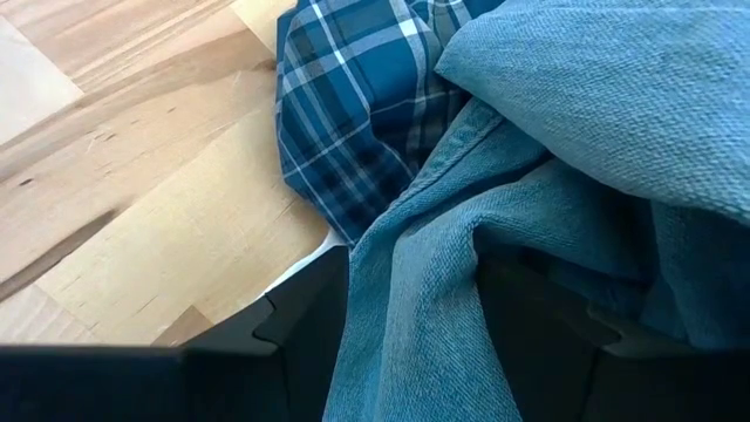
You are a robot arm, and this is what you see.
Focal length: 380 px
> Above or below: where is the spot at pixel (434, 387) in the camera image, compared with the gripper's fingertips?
below
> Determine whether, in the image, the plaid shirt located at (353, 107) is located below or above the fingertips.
above
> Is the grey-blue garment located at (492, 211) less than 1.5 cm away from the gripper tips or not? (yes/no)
no
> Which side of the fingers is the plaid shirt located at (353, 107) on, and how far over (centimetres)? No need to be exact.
2 cm left
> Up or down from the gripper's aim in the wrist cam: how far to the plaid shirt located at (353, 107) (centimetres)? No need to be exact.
4 cm up
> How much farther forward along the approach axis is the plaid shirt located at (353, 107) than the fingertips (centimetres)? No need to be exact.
4 cm
